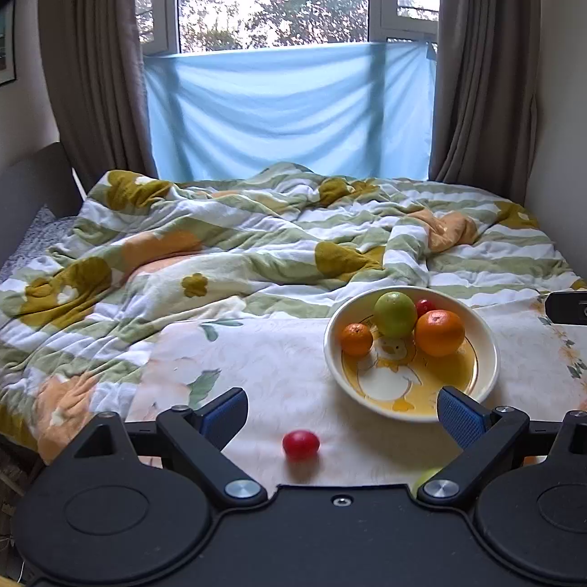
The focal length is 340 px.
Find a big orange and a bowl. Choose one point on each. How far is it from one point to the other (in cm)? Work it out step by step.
Big orange: at (440, 328), depth ~ 35.4 cm
Bowl: at (398, 379), depth ~ 35.5 cm
Offset across the image ~ 7.2 cm
Depth offset = 35.5 - 35.4 = 0.1 cm
Total distance = sqrt(offset across the image**2 + depth offset**2) = sqrt(7.2**2 + 0.1**2) = 7.2 cm
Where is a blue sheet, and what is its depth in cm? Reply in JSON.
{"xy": [340, 109], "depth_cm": 125.4}
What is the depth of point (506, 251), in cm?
87.5
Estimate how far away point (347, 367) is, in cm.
36.4
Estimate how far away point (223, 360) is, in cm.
37.9
